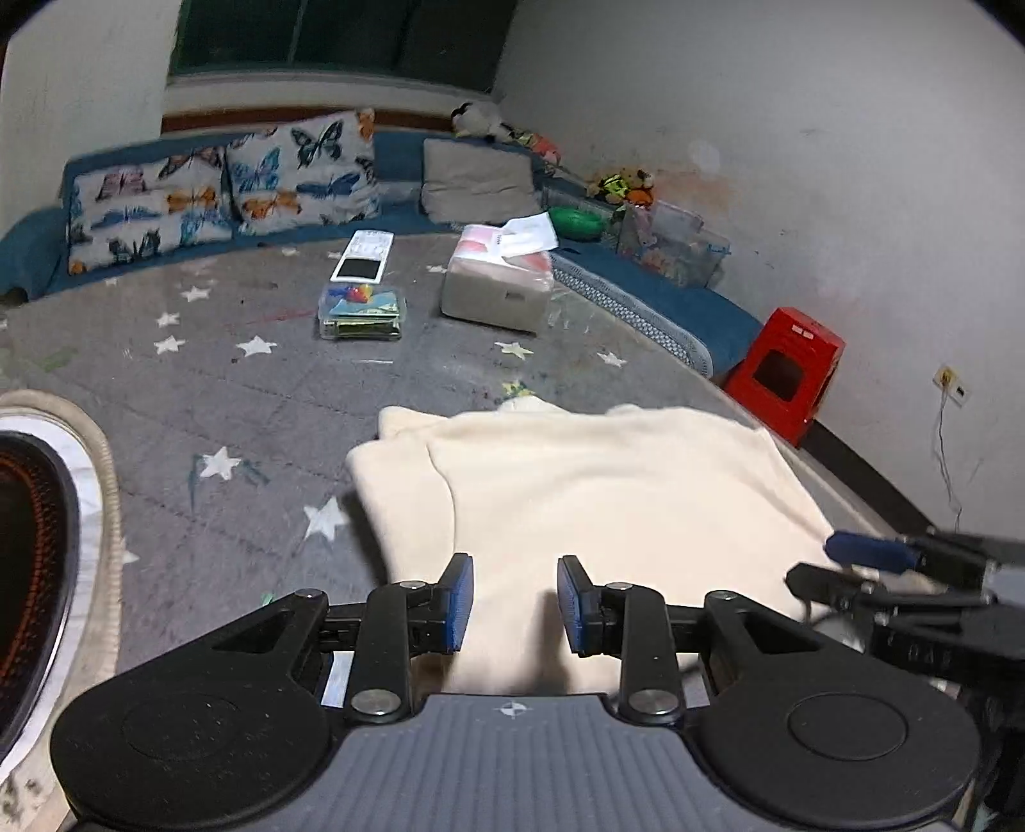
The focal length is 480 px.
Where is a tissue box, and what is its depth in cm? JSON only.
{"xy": [496, 290], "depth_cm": 36.9}
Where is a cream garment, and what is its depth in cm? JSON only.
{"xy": [688, 504], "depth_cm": 24.1}
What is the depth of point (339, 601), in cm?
17.4
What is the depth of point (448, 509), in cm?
18.8
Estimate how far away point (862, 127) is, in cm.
115.1
